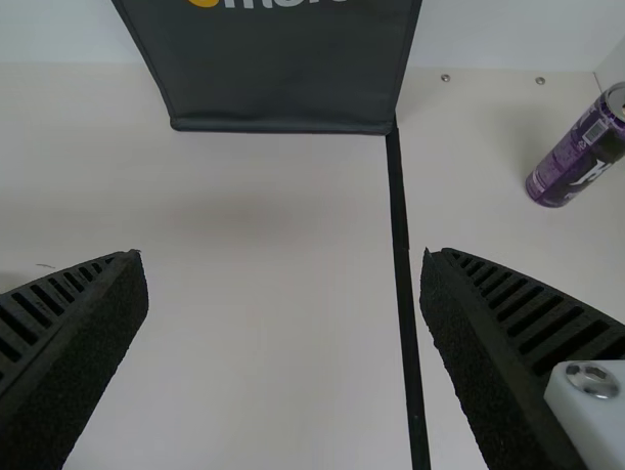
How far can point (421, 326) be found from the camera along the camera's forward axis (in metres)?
0.431

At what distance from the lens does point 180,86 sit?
0.473 m

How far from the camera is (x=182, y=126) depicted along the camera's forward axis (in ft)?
1.734

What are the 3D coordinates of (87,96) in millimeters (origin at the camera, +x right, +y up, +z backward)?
(-317, 194, -560)

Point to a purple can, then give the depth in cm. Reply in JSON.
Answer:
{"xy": [583, 155], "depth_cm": 40.7}

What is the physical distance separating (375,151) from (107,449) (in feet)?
1.460

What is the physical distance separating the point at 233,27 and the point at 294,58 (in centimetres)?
7.0

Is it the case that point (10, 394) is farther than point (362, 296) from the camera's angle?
No

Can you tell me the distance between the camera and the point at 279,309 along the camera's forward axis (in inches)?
17.23

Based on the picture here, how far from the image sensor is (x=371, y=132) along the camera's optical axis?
20.93 inches

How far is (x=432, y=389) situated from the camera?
15.90 inches

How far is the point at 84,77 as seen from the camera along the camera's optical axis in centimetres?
57.6

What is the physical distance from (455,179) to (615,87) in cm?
18.4

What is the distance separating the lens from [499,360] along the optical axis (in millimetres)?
72

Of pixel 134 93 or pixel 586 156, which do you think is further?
pixel 134 93

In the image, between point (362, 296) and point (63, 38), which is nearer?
point (362, 296)

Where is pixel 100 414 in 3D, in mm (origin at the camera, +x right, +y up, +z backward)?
(-208, -176, -391)

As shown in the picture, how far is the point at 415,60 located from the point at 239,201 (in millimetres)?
337
